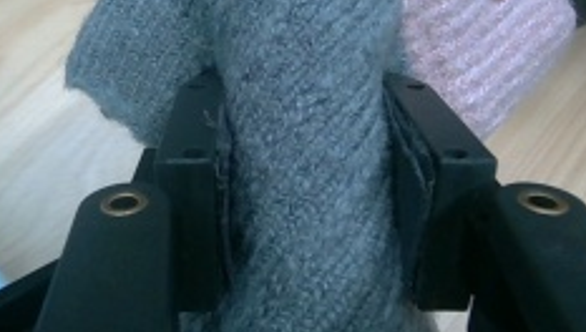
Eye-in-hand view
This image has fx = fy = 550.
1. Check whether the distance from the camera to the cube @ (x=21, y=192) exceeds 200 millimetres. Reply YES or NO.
I can't see the cube here.
